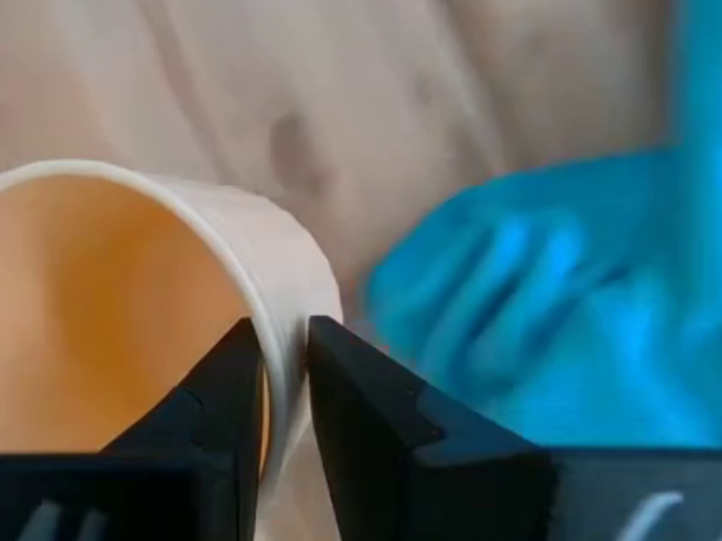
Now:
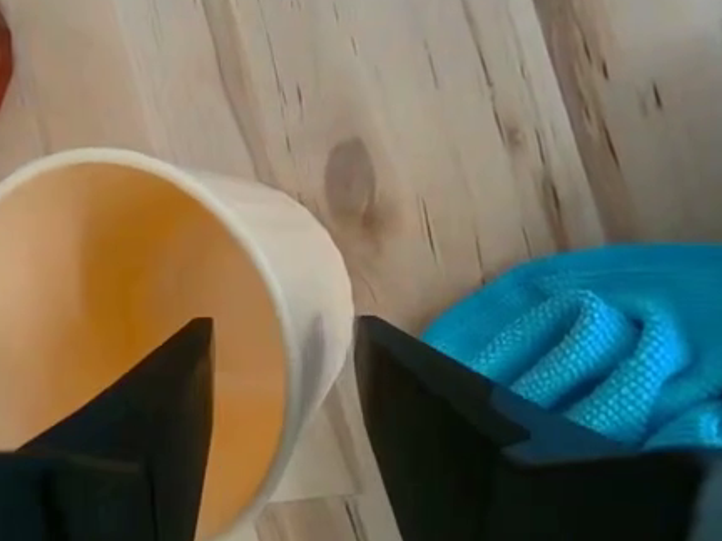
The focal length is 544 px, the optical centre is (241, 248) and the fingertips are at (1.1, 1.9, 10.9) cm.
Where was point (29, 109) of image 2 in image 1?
out of view
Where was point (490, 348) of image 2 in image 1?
[424, 277]
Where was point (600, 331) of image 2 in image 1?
[508, 245]
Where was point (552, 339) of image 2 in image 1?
[471, 263]
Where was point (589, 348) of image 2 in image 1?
[501, 264]
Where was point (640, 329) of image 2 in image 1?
[541, 240]
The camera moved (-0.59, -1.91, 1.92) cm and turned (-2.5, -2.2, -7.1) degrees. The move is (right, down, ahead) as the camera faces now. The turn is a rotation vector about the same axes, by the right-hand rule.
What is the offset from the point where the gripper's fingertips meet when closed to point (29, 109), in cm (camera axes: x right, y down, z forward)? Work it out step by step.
Match in image 1: out of view, so can't triangulate
Estimated depth ≈ 22.6 cm
Right of the camera = (x - centre x) * depth / focal length = (29 - 241) * 22.6 / 544 = -8.8 cm
Down from the camera = (y - centre y) * depth / focal length = (109 - 248) * 22.6 / 544 = -5.8 cm
From the fingertips = (right, down, depth) - fingertips = (-8.8, -5.8, 22.6) - (1.1, 1.9, 10.9) = (-9.9, -7.7, 11.7) cm
Between the fingers? no
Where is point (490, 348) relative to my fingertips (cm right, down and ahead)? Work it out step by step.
Match in image 1: (424, 277)
Lens distortion: small
With the camera's turn undone = (424, 277) rotated by (2.5, 2.2, 7.1) degrees = (443, 277)
Parallax in y = 277 - 348 = -71 px
Pixels from centre = 277 - 248 = 29 px
Depth = (focal length * move down - pixels from centre * move ahead) / parallax = (544 * (-1.91) - 29 * 1.92) / (-71) = (-1039.04 - 55.68) / (-71) = -1094.72 / (-71) = 15.4 cm
Right of the camera = (x - centre x) * depth / focal length = (490 - 241) * 15.4 / 544 = 7.0 cm
Down from the camera = (y - centre y) * depth / focal length = (348 - 248) * 15.4 / 544 = 2.8 cm
From the fingertips = (right, down, depth) - fingertips = (7.0, 2.8, 15.4) - (1.1, 1.9, 10.9) = (5.9, 0.9, 4.5) cm
Between the fingers? no
